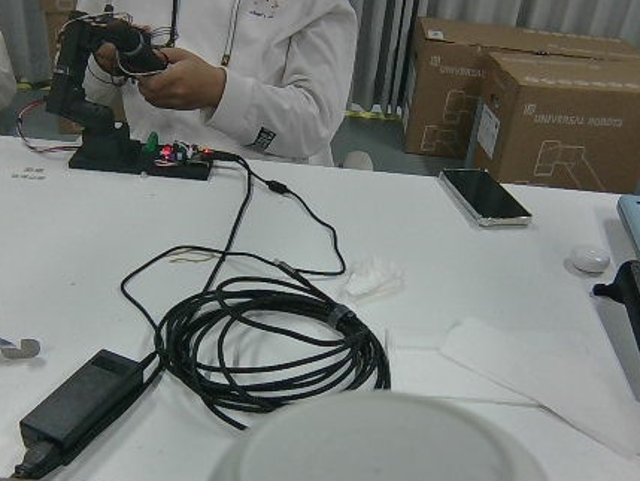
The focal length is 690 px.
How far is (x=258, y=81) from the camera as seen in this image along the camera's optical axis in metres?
1.298

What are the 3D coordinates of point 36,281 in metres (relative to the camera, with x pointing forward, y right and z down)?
(0.754, -0.309, 0.045)

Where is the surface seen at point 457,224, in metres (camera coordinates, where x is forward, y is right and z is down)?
(0.950, 0.187, -0.021)

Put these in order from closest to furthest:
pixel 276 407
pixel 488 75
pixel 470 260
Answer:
pixel 276 407 < pixel 470 260 < pixel 488 75

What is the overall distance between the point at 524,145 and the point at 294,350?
2.023m

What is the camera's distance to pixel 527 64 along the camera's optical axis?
261.0 cm

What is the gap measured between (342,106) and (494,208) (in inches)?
20.00

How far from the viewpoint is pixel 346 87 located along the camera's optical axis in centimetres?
139.8

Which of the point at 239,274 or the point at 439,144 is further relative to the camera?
the point at 439,144

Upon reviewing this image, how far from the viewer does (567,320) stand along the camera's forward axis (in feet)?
2.548

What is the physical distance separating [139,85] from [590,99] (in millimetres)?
1806

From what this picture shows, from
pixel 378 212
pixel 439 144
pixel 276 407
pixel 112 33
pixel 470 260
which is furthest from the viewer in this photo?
pixel 439 144

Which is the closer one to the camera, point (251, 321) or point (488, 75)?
point (251, 321)

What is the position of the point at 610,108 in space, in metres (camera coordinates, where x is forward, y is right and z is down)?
(2.474, 1.019, -0.461)

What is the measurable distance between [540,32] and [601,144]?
2.631 ft

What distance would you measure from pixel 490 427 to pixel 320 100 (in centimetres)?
124.0

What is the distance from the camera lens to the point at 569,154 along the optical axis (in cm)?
254.6

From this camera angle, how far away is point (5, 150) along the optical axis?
102.4cm

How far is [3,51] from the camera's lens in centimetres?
143.9

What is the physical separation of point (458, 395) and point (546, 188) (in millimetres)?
517

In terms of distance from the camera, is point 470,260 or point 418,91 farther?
point 418,91

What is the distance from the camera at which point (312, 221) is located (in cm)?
92.2

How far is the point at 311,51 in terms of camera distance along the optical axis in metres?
1.327
